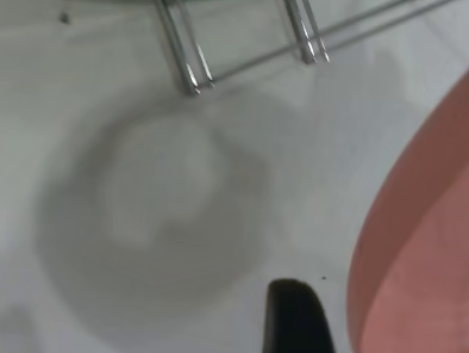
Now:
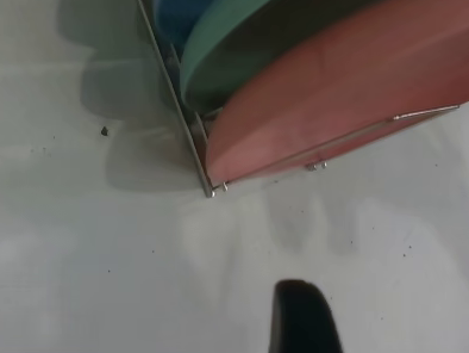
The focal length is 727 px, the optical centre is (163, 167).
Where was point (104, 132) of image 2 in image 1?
[64, 20]
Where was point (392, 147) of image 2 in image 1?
[404, 31]
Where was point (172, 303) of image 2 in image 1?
[150, 218]
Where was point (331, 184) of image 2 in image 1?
[335, 75]
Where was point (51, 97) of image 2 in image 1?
out of view
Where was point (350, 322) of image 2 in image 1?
[354, 230]
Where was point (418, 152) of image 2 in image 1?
[433, 36]
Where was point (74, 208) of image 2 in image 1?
[29, 110]
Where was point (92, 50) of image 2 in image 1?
out of view
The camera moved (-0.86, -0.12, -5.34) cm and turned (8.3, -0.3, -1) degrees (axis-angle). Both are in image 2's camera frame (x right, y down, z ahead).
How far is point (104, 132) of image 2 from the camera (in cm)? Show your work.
Match in image 1: (64, 20)
Lens distortion: small
Corrected for the turn = (64, 20) rotated by (-8.3, 0.3, 1) degrees = (71, 126)
Shift in x = 71 - 104 = -33 px
Pixels from centre = 71 - 163 = -92 px
Depth = (focal length × move right - pixels from centre × move ahead) / shift = (727 × (-0.86) - (-92) × (-5.34)) / (-33) = (-625.22 - 491.28) / (-33) = -1116.5 / (-33) = 33.8 cm
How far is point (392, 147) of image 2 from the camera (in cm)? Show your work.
Match in image 1: (404, 31)
Lens distortion: small
Corrected for the turn = (404, 31) rotated by (-8.3, 0.3, 1) degrees = (406, 142)
Shift in x = 406 - 392 = 14 px
Pixels from centre = 406 - 163 = 243 px
Depth = (focal length × move right - pixels from centre × move ahead) / shift = (727 × (-0.86) - 243 × (-5.34)) / 14 = (-625.22 - (-1297.62)) / 14 = 672.4 / 14 = 48.0 cm
